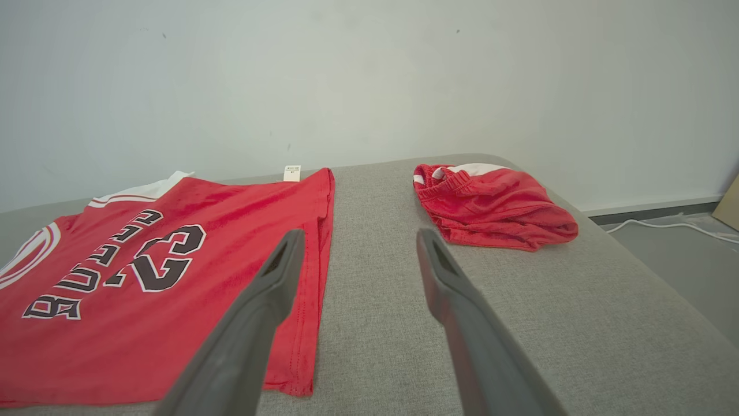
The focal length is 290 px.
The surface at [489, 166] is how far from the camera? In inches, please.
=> 15.4 inches
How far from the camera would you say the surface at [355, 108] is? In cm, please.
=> 60.0 centimetres
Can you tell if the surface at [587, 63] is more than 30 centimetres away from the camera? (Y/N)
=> Y
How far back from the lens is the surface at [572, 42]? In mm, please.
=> 566 millimetres
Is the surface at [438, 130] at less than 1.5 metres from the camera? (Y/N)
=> Y
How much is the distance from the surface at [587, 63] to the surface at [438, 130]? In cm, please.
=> 34.4 centimetres
